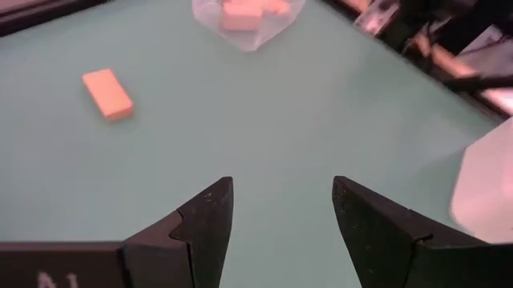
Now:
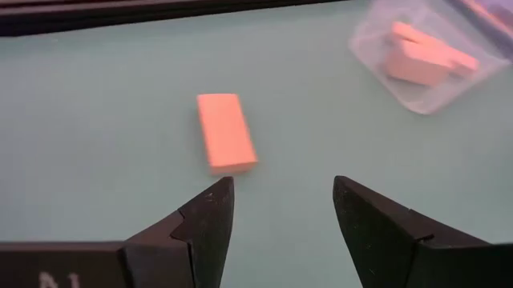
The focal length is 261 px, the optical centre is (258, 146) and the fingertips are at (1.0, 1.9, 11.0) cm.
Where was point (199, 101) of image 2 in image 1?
[84, 79]
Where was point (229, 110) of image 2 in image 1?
[108, 81]
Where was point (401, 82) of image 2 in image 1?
[235, 33]
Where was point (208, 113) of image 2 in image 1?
[92, 85]
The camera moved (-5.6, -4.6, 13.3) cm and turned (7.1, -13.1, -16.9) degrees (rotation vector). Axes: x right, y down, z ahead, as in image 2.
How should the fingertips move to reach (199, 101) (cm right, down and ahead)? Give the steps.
Same point in image 1: (84, 79)
Lens distortion: small, but the point shifts too little to triangulate reliably
Depth ~ 19.7 cm
Right of the camera = (x - centre x) * depth / focal length = (199 - 258) * 19.7 / 261 = -4.5 cm
Down from the camera = (y - centre y) * depth / focal length = (101 - 146) * 19.7 / 261 = -3.4 cm
Offset = (right, down, depth) - fingertips = (-4.5, -3.4, 19.7) - (1.0, 1.9, 11.0) = (-5.5, -5.3, 8.7) cm
Would closing now pinch that exact spot? no
